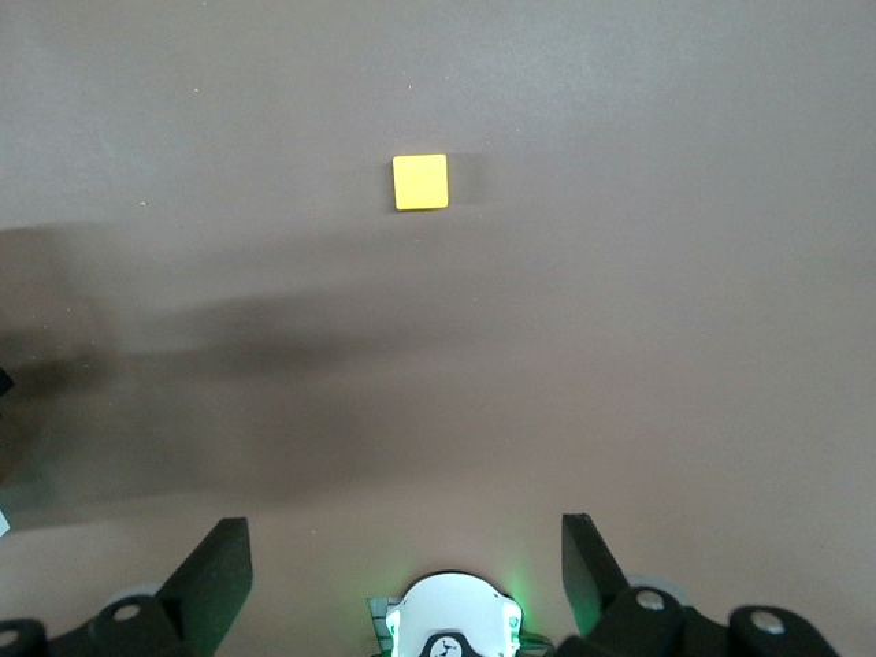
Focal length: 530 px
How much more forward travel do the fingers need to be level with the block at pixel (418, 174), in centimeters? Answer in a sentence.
Counting only the direction the gripper points, the block at pixel (418, 174) is ahead of the jaw tips by 34.9 centimeters.

